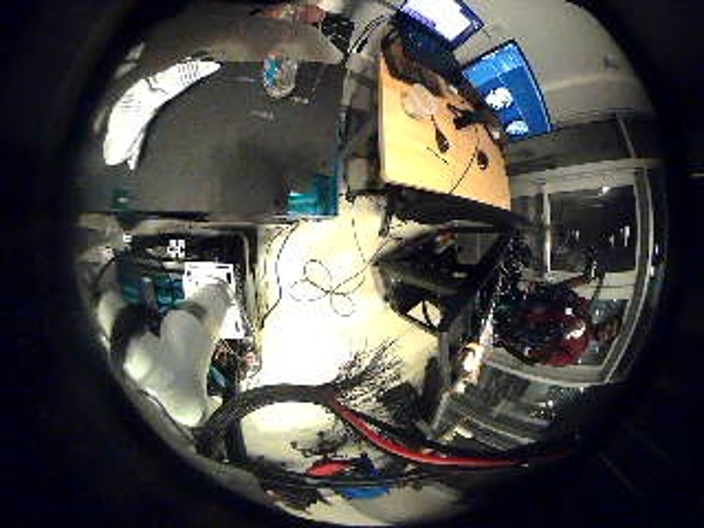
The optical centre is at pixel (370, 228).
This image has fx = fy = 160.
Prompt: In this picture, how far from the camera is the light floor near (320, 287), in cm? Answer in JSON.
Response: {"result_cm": 110.0}

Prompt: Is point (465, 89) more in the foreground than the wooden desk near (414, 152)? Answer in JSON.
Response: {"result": false}

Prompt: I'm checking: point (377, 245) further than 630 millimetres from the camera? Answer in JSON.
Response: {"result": true}

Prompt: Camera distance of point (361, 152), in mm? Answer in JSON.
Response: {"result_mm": 1279}

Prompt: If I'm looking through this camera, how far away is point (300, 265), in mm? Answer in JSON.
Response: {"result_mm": 1045}

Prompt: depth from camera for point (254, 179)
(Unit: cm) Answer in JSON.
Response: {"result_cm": 26.9}

